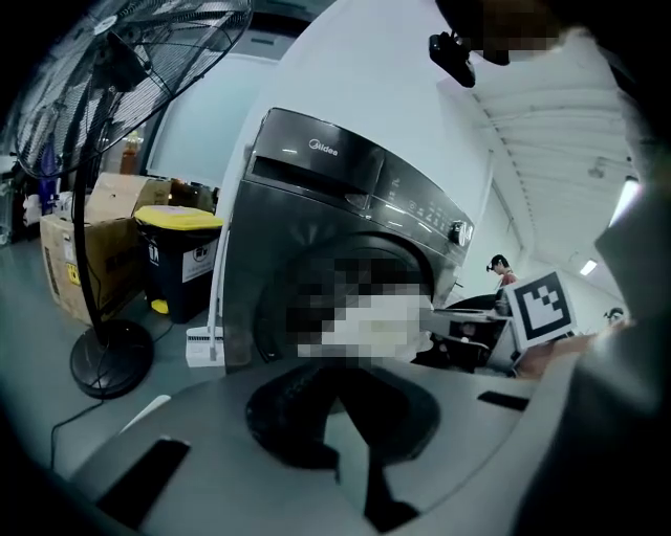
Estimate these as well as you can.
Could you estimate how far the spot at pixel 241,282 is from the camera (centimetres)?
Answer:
About 25.7 cm.
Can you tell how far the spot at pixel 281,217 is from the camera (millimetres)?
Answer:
About 234 mm.
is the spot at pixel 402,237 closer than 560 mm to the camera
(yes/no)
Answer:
Yes.
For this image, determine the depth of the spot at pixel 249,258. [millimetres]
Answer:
About 246 mm.
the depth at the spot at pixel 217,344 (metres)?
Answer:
About 0.563 m.
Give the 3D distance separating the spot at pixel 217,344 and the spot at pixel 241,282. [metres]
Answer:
About 0.561 m.
